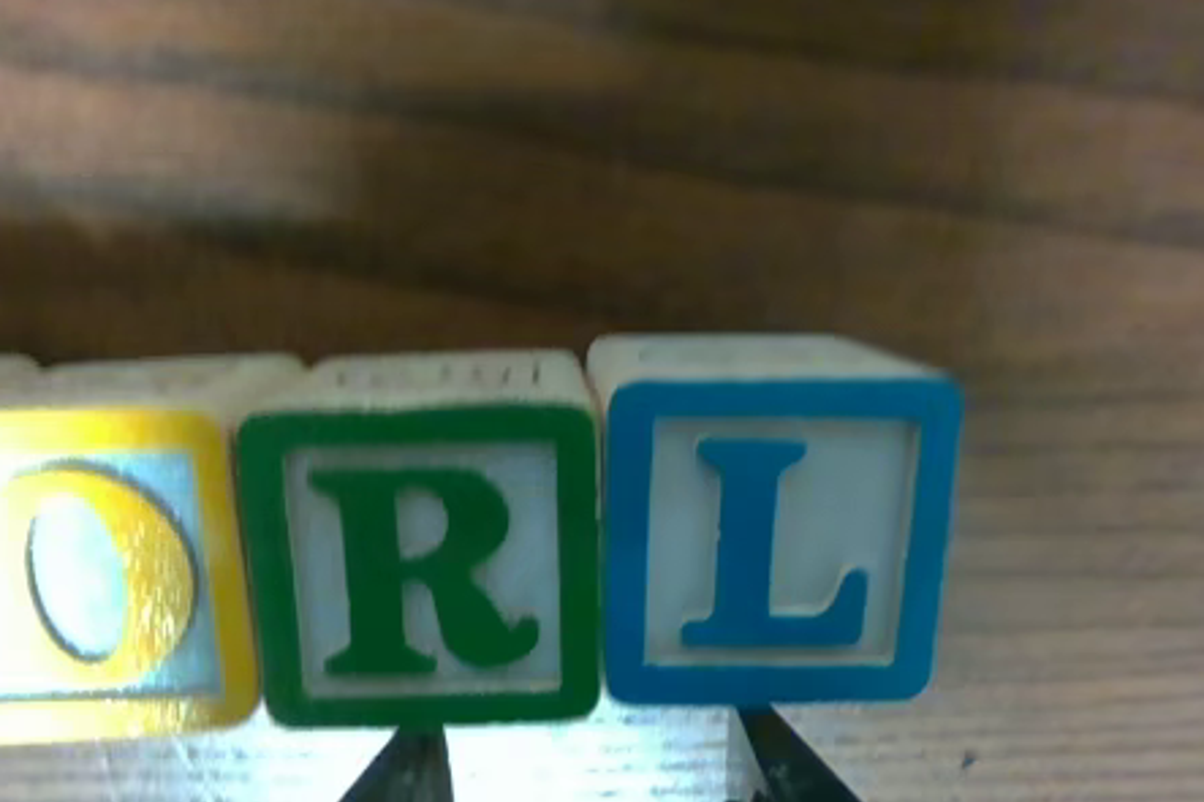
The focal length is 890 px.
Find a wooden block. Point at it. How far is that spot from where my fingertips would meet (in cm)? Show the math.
Where the fingertips would meet: at (562, 784), depth ≈ 9.5 cm
Wooden block: at (781, 433), depth ≈ 7.3 cm
Forward = object depth - fingertip depth = 7.3 - 9.5 = -2.2 cm
Right of the fingertips ≈ 1.8 cm
Down from the fingertips ≈ -3.7 cm
Straight-line distance = √(forward² + right² + down²) = √((-2.2)² + 1.8² + (-3.7)²) = 4.7 cm
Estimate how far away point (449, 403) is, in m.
0.071
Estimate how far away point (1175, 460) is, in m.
0.107
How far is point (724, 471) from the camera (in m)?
0.074
